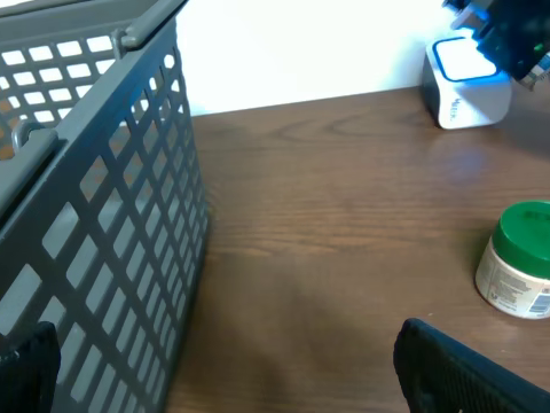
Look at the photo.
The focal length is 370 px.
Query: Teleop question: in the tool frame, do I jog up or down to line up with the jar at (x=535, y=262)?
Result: Shift down.
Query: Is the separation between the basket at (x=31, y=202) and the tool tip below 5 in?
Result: yes
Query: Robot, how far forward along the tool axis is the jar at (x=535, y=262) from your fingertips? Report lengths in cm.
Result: Approximately 16.2 cm.
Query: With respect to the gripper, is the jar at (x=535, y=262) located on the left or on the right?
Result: Easy: right.
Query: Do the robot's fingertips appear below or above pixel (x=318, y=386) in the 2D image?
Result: In the 2D image, the robot's fingertips are above pixel (x=318, y=386).
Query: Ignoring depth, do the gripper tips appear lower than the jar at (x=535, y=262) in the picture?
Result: Yes.
